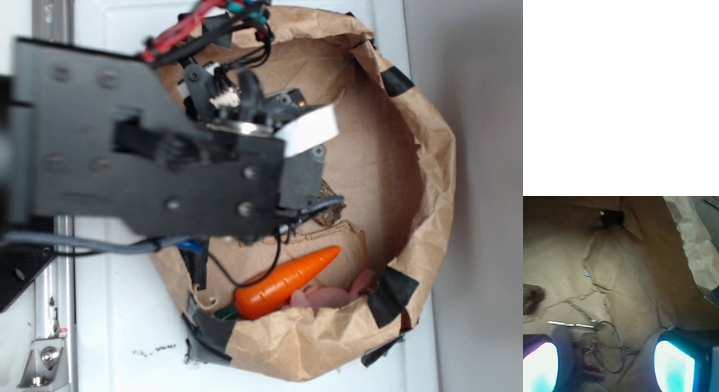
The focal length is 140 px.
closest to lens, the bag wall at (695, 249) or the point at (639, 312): the bag wall at (695, 249)
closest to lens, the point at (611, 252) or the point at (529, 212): the point at (529, 212)
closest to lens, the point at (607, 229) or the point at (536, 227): the point at (536, 227)
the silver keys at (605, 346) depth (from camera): 15 cm
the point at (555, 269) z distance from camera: 15 cm
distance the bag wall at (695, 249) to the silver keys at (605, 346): 13 cm
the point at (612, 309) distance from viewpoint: 16 cm
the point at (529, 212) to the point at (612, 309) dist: 14 cm
